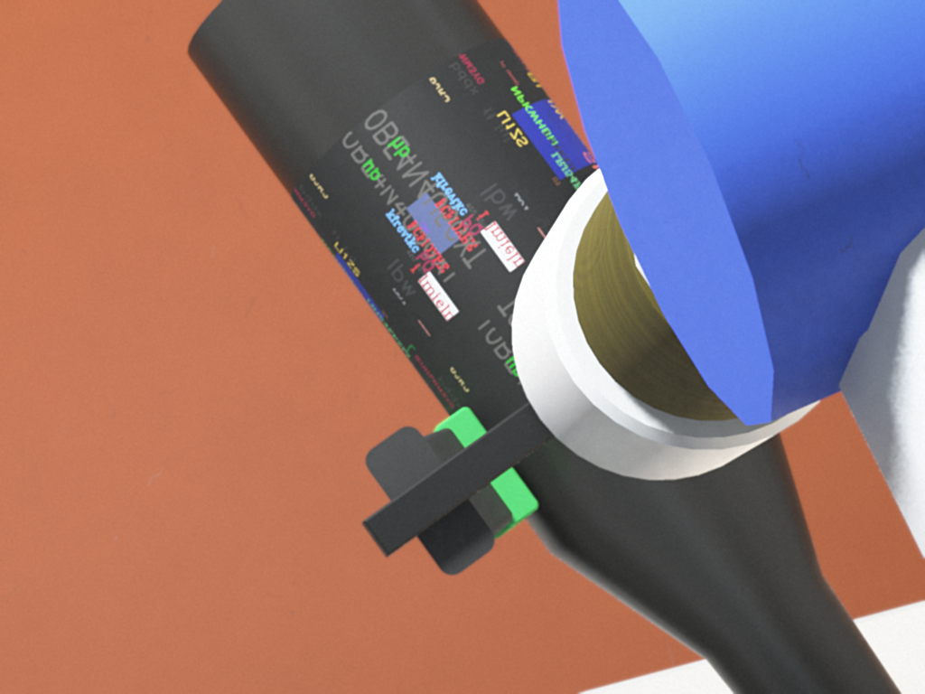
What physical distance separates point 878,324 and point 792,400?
0.051 ft

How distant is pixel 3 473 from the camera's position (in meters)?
1.591

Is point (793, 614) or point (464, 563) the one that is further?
point (793, 614)

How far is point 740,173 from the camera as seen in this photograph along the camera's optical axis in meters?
0.283

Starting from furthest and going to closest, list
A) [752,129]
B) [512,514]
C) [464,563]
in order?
[512,514] → [464,563] → [752,129]

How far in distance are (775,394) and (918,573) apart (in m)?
1.307

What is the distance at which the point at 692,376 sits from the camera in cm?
40.3

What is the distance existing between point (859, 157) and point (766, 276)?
0.66 inches

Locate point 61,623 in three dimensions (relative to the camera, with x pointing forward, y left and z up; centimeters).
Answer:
(156.5, 24.5, -16.9)

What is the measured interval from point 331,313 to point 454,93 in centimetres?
107.7

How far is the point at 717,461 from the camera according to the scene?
0.468m

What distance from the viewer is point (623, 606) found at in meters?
1.570

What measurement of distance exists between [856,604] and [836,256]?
1310 millimetres

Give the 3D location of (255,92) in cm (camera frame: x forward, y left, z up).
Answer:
(55.7, 4.5, 5.5)

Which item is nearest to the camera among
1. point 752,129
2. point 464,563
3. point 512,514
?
point 752,129

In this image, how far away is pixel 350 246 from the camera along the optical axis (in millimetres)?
558

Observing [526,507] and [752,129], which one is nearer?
[752,129]

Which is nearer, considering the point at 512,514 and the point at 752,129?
the point at 752,129

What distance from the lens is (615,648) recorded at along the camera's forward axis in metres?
1.563

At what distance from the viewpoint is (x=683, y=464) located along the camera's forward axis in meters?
0.465

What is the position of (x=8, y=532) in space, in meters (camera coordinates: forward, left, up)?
(1.581, 0.281, -0.115)

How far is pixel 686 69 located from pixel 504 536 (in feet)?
4.281

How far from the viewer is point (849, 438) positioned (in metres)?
1.600
